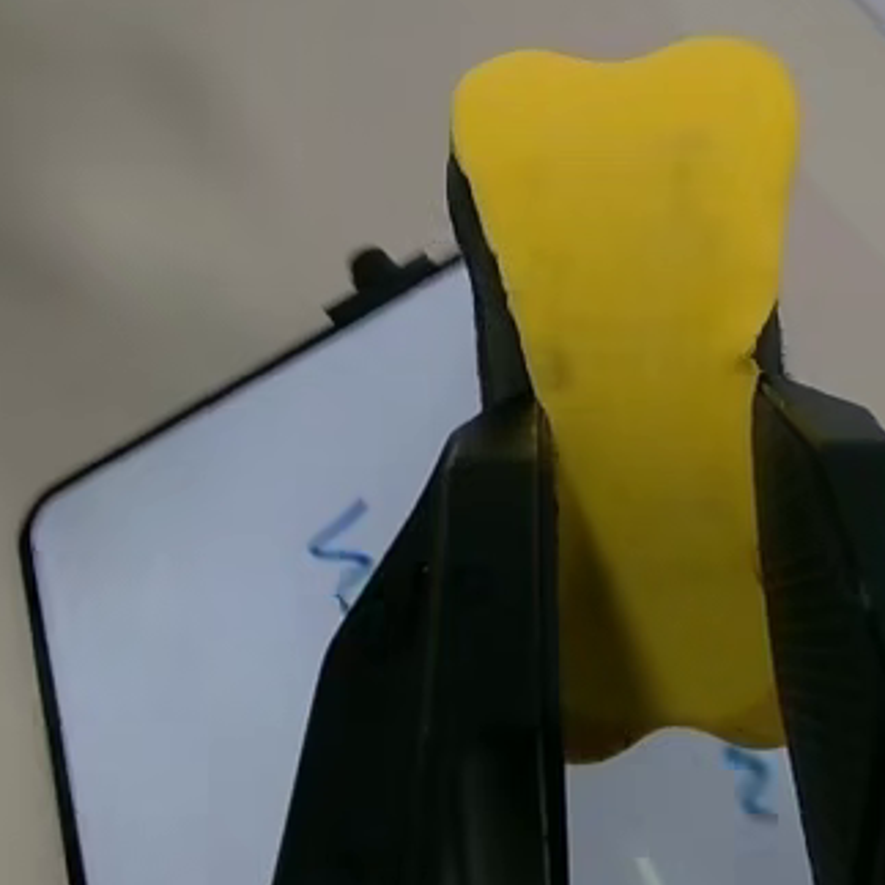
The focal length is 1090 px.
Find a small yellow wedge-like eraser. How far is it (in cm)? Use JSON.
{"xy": [628, 182], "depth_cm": 10.3}
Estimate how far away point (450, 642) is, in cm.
6.6
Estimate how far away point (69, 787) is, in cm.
25.5
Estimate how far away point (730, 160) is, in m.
0.104
